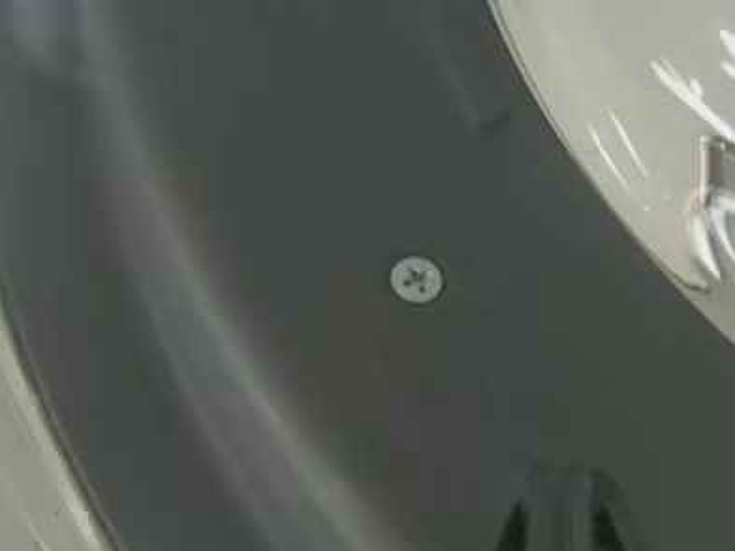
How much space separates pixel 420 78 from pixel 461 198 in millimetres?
21

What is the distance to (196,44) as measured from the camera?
157 mm

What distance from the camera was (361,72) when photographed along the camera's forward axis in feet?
0.503

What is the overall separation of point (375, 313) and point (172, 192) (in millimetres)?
34

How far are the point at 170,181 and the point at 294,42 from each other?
29 millimetres

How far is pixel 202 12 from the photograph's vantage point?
159 mm

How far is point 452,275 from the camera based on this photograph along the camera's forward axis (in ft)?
0.468

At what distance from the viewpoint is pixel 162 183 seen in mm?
147

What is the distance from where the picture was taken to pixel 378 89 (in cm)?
15.2

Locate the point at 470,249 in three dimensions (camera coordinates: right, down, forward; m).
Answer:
(0.016, -0.004, 0.145)

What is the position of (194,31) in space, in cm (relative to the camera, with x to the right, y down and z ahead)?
(-2.6, -3.7, 15.8)

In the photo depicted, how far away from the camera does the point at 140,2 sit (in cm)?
16.2

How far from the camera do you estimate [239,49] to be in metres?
0.155

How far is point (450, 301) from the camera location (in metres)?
0.141

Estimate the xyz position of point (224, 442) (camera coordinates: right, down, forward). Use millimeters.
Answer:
(-22, 25, 144)
